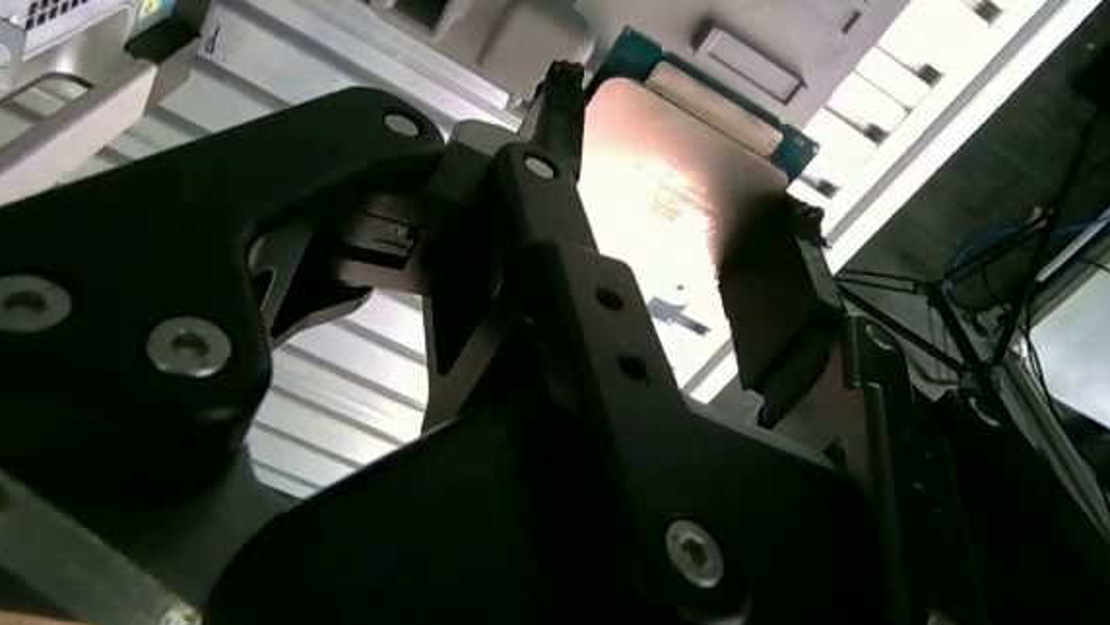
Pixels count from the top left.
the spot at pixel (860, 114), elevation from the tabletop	0.0 inches
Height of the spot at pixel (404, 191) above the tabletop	11.1 inches
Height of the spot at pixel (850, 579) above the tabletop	12.9 inches
